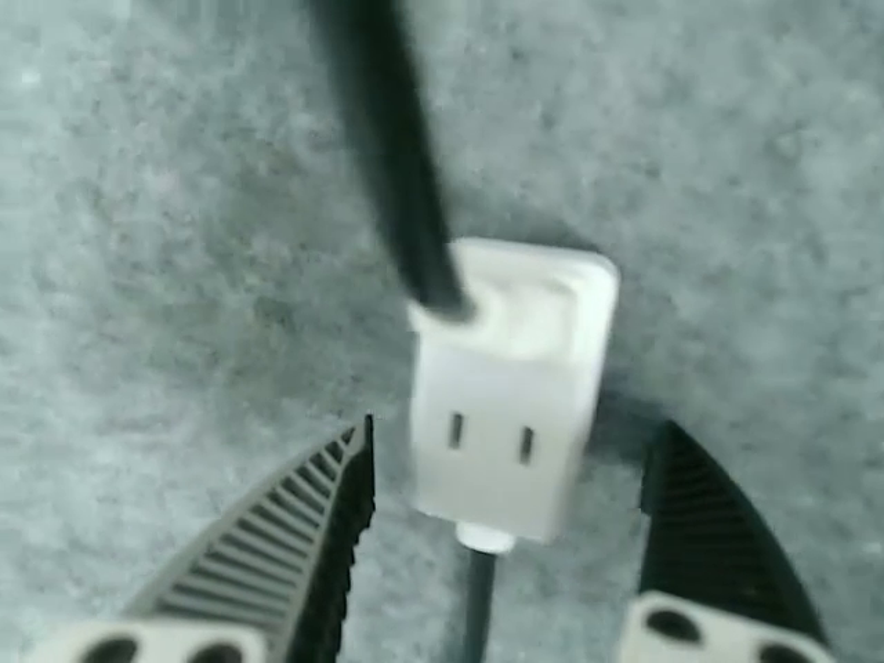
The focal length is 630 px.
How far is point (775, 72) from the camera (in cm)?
9.6
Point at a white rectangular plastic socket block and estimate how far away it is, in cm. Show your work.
Pixel: (504, 392)
Edges: (469, 524), (524, 245)
Size in the image = √((524 - 469)² + (524 - 245)²) = 284 px
Physical size ≈ 5.1 cm
Depth = focal length · physical size / size in the image = 630 · 5.1 / 284 = 11.3 cm
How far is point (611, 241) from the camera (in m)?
0.11
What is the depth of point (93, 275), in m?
0.12
